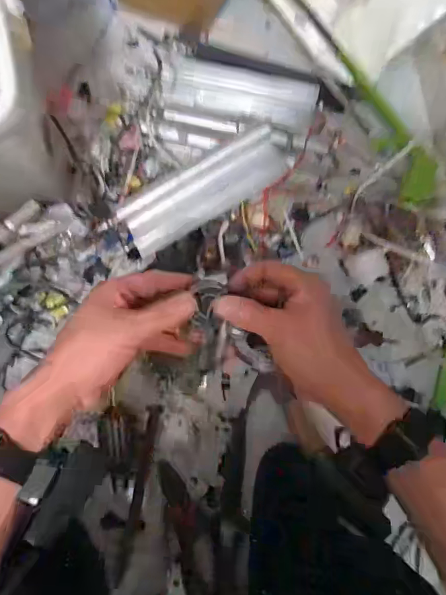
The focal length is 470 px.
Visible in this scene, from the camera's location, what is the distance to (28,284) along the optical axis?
28.45 inches

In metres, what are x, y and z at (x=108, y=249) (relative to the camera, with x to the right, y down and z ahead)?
(-0.182, -0.077, 0.741)

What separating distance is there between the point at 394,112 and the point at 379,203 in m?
0.145

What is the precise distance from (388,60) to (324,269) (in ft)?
1.176

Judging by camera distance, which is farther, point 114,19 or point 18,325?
point 114,19

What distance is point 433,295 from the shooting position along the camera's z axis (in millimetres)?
739

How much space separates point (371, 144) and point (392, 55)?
0.160 m

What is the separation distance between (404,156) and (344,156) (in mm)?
88

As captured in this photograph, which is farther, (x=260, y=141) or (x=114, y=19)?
(x=114, y=19)

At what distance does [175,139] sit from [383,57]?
369 mm

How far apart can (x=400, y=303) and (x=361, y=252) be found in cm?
9.6

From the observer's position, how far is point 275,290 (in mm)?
415

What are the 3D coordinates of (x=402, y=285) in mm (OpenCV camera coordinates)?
(270, -21, 733)

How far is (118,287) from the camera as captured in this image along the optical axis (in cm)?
39.0

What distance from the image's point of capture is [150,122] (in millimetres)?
719

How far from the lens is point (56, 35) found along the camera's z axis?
2.767 feet

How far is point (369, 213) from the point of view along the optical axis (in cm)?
73.5

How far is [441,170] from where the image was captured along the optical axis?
71.8 cm

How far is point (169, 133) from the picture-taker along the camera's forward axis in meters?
0.737

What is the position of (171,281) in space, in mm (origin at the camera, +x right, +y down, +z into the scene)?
(-47, -16, 425)
